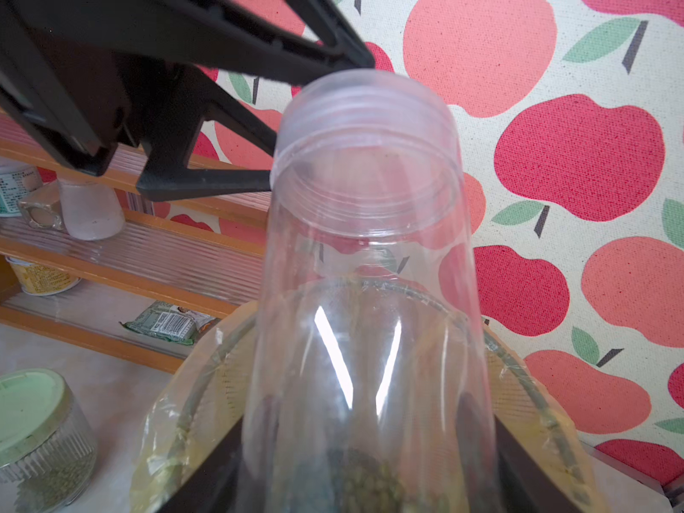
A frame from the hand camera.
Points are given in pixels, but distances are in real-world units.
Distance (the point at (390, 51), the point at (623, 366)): 576 mm
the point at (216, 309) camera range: 370 mm
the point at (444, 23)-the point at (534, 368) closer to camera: the point at (444, 23)
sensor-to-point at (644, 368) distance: 408 mm
